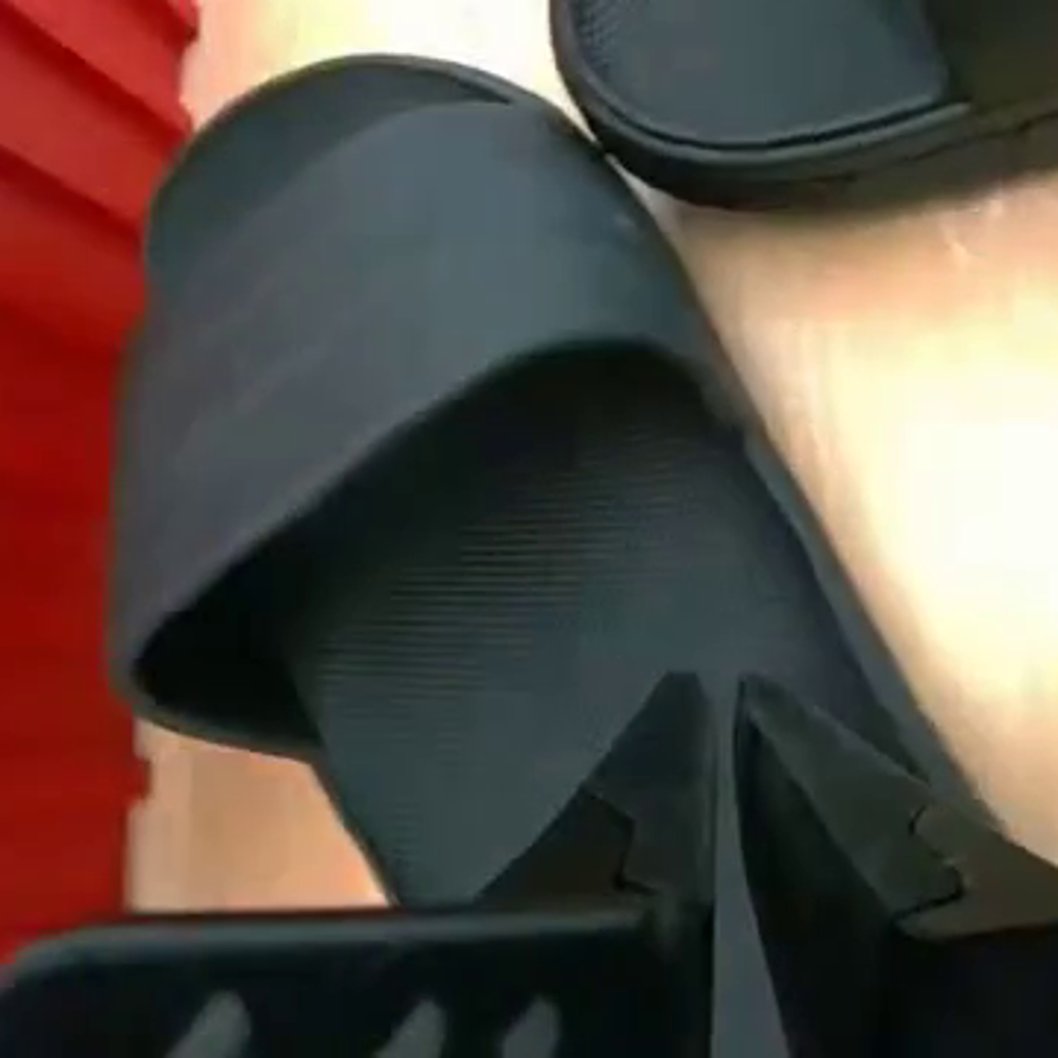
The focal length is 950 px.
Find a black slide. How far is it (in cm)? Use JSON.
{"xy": [465, 524], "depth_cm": 14.8}
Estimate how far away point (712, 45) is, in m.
0.147
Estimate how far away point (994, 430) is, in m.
0.146
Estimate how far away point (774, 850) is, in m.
0.085
